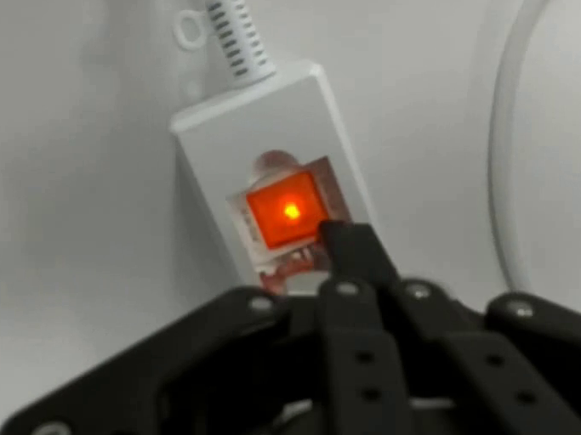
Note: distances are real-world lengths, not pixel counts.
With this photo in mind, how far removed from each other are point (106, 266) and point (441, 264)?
12.8 centimetres

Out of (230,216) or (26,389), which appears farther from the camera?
(26,389)

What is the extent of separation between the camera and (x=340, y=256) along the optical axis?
0.148 metres

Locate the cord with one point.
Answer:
(502, 143)

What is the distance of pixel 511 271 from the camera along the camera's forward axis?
0.249 meters

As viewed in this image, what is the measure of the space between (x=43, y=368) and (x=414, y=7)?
0.634 ft

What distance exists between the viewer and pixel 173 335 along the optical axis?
0.109 metres

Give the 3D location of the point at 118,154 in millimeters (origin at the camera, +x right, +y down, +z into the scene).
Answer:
(-62, -23, 219)

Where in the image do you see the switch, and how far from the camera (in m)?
(287, 207), 0.195 m

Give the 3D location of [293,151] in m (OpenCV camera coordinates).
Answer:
(0.001, -0.020, 0.190)

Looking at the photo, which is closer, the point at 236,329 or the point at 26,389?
the point at 236,329

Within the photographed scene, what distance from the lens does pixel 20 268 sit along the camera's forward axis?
0.227 meters

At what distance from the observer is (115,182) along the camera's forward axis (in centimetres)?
22.2

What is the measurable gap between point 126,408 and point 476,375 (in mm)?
52

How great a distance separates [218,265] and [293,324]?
114 mm

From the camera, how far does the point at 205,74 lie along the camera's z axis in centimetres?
21.5

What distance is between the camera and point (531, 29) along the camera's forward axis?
0.224m

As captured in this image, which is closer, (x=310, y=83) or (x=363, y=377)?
(x=363, y=377)

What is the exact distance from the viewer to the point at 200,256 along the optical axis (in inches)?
9.21
